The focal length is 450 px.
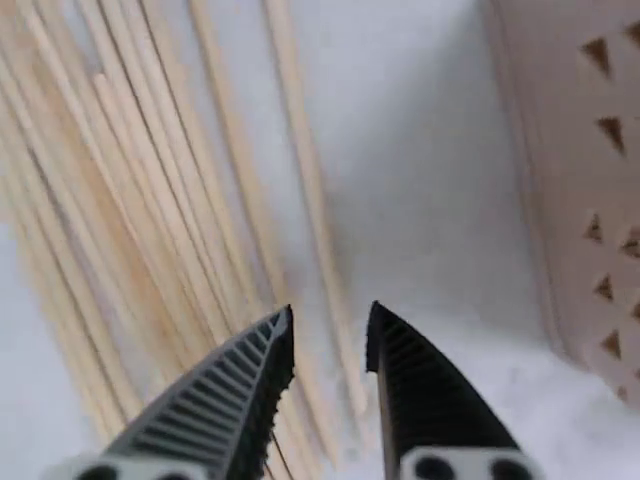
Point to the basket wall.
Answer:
[589, 200]

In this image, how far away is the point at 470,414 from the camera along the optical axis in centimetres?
8.8

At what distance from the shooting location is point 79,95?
144mm

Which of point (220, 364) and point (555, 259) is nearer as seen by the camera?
point (220, 364)

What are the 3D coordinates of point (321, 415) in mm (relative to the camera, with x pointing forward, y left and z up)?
(171, -4, -67)

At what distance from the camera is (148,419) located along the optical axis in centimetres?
9.0

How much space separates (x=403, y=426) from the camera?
89 millimetres

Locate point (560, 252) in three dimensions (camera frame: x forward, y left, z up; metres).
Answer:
(0.143, -0.078, -0.005)

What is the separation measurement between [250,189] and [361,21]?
0.062 metres

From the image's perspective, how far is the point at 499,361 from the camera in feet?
0.532

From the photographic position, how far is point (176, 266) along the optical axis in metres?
0.159

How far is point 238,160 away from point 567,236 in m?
0.104

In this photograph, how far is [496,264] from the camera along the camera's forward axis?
0.503 feet

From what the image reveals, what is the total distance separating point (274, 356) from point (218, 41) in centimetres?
9.5

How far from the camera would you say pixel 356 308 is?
0.525ft

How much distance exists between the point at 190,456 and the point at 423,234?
100 millimetres
